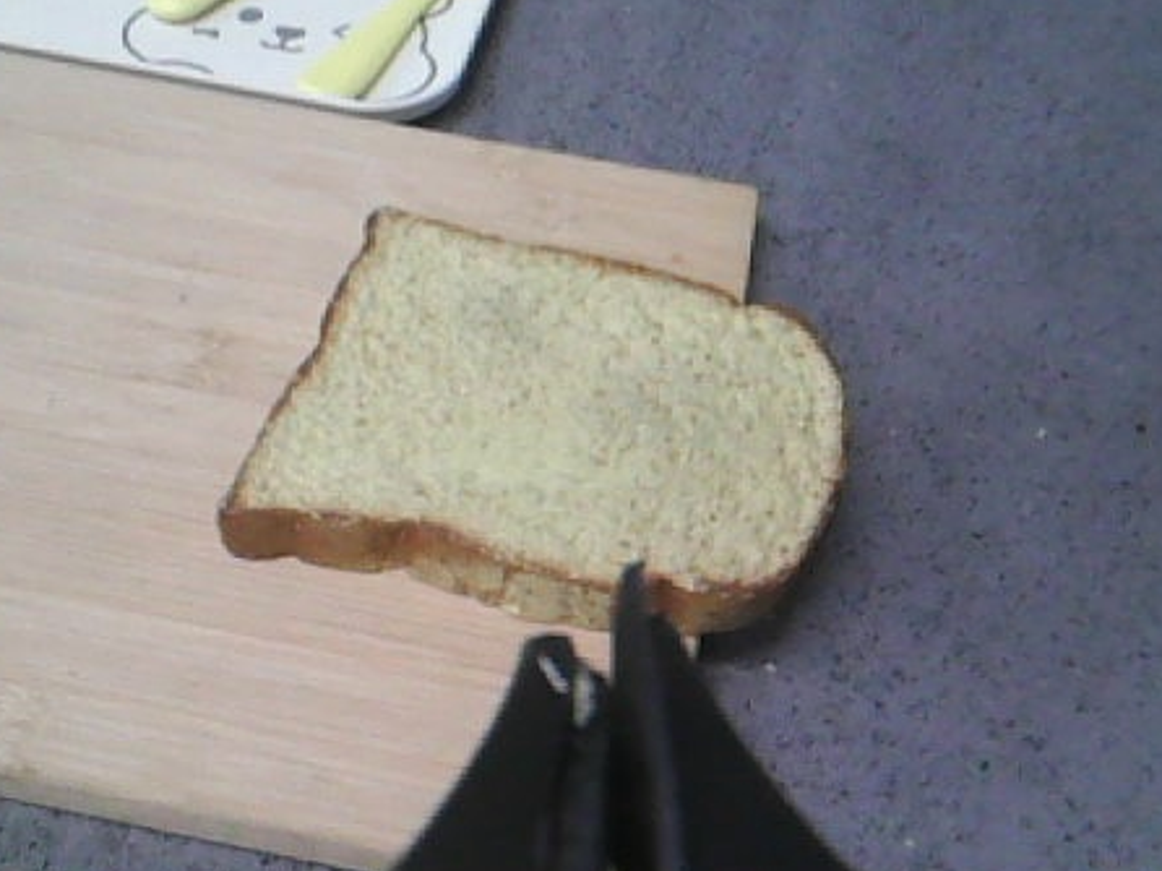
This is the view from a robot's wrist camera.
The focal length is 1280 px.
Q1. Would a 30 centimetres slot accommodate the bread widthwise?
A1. yes

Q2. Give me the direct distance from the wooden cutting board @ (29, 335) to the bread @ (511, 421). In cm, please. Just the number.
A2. 13.7

